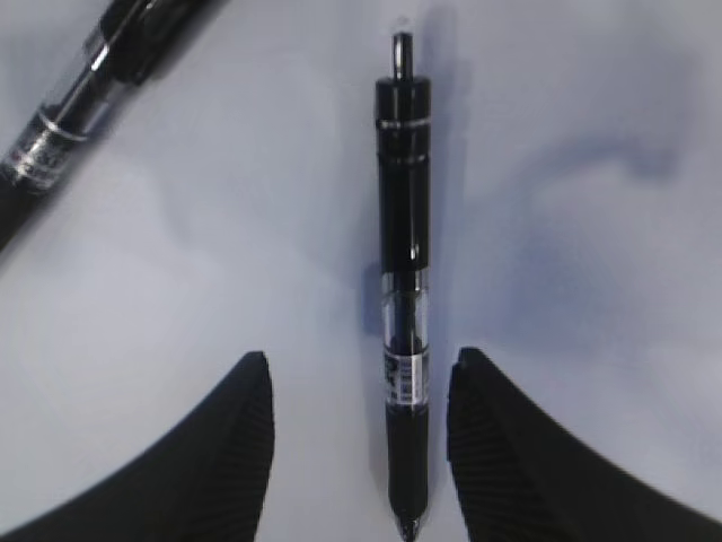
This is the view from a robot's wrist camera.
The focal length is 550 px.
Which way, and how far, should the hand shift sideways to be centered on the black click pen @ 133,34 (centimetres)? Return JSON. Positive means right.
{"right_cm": -4.6}

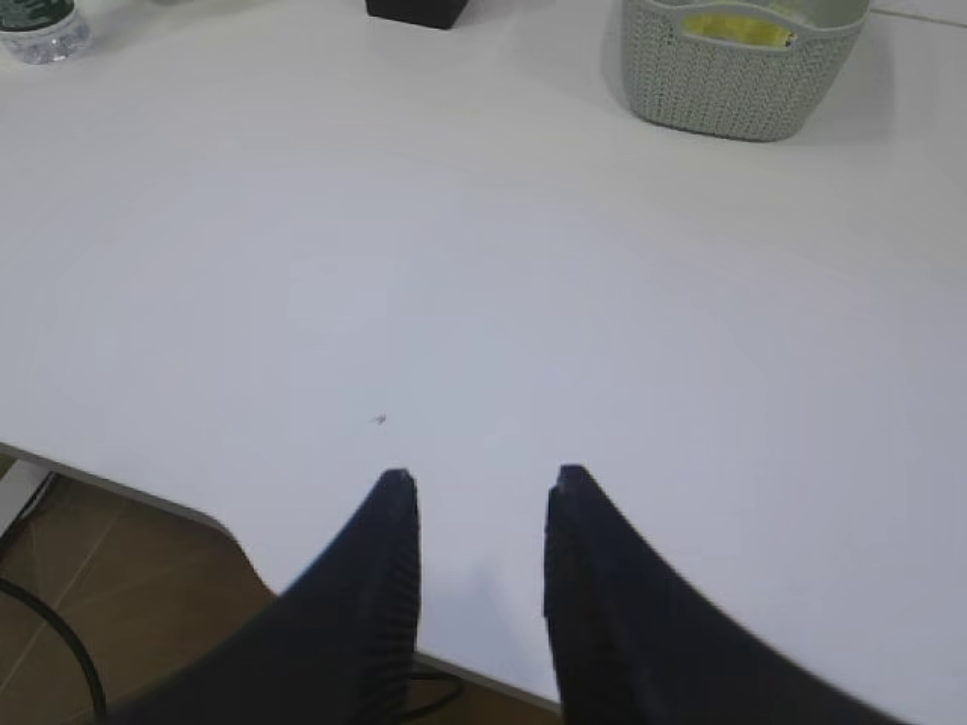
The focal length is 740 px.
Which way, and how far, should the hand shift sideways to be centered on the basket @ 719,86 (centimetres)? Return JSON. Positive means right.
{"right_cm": 16.1}

